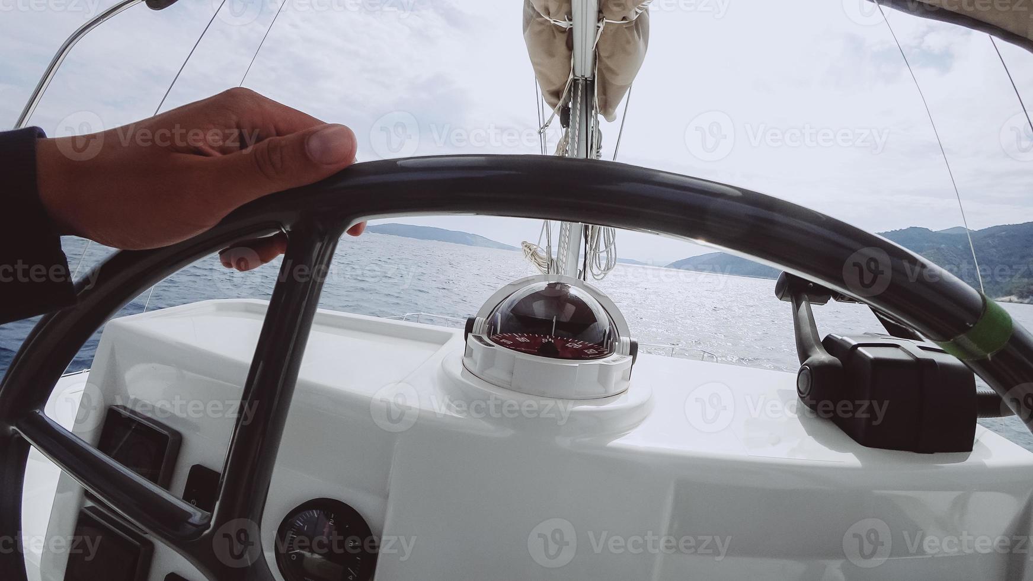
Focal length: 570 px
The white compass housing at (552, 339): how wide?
~16.1 centimeters.
